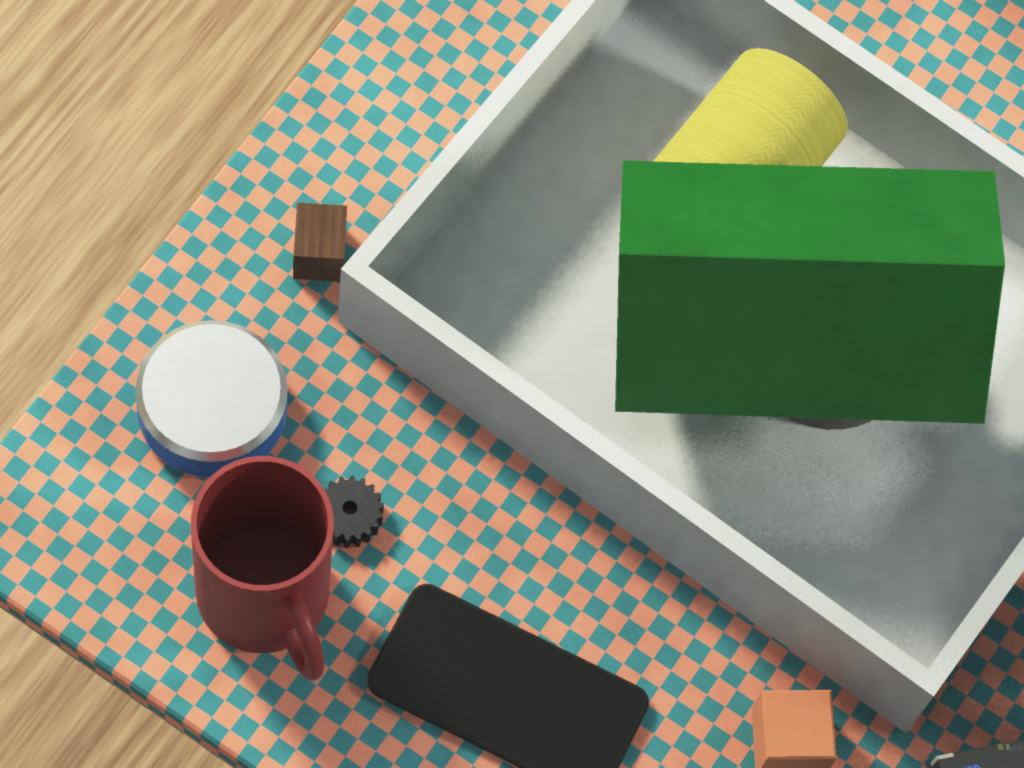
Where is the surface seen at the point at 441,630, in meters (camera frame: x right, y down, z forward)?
(-0.039, 0.137, 1.669)

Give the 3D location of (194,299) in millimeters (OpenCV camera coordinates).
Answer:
(-184, -49, 1740)

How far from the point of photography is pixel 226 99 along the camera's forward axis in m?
2.53

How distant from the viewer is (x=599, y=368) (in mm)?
1740

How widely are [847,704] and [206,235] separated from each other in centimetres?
45.8

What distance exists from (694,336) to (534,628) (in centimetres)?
19.6

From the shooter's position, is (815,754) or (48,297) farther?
(48,297)

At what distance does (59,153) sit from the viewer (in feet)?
8.20

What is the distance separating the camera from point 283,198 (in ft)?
5.80

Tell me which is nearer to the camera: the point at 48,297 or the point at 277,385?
the point at 277,385

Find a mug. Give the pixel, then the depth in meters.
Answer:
[264, 545], 1.683 meters

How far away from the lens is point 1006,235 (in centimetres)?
179.0

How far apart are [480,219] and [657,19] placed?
0.17 meters

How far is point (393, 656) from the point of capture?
166.1cm

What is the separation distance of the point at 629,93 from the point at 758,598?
33.5 cm

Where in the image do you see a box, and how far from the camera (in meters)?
[807,291], 1.587 meters

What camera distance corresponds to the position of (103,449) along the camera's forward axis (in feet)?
5.58

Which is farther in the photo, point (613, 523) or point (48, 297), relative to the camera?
point (48, 297)

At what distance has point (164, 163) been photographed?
2.50m
